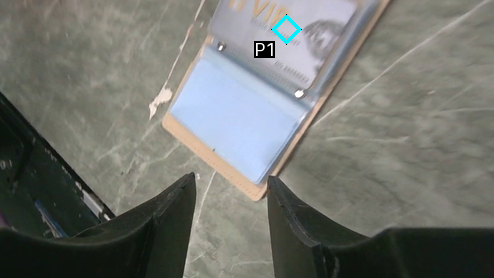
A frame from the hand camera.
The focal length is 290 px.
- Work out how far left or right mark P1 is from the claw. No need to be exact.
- 3 centimetres right
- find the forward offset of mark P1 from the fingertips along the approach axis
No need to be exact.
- about 9 centimetres
